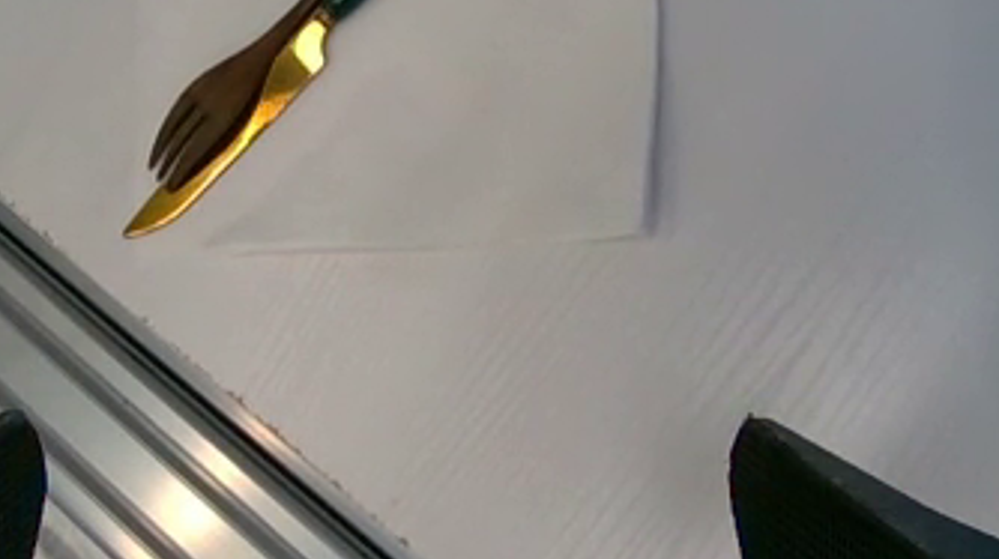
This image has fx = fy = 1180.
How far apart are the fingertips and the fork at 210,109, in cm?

The fork at 210,109 sits 31.0 centimeters from the gripper's fingertips.

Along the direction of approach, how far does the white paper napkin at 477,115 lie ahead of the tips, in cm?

The remaining forward travel before the fingers are even with the white paper napkin at 477,115 is 22.2 centimeters.

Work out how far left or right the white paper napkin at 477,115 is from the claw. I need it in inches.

I need to move sideways to line up with the white paper napkin at 477,115, and the move is 1.1 inches to the right.

